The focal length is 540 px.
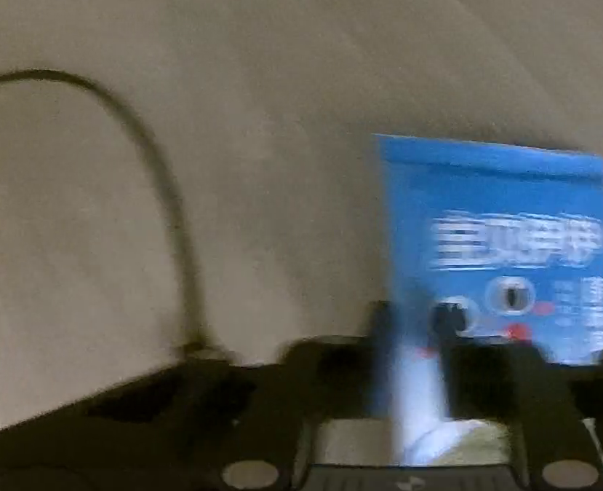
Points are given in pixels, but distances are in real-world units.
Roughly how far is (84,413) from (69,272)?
199 mm

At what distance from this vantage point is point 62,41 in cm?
26.2

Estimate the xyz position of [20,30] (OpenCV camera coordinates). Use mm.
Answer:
(-169, -115, 267)

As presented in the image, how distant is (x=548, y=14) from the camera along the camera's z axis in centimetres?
23.3

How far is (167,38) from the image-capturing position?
0.840 feet

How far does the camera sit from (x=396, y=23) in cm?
24.3

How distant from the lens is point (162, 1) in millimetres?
258

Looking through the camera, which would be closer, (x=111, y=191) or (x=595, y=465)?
(x=595, y=465)

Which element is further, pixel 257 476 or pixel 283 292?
pixel 283 292

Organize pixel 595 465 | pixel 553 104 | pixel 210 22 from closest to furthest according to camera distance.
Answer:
pixel 595 465, pixel 553 104, pixel 210 22

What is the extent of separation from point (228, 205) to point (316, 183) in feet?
0.14

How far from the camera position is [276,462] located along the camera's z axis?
63 millimetres

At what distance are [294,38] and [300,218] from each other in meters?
0.09

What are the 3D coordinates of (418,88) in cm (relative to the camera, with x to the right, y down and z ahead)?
(5.3, -7.2, 24.0)

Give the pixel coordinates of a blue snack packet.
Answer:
[513,218]

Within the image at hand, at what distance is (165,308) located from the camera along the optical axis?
0.25m

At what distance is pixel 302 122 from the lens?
246 millimetres

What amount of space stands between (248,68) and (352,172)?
7.2cm
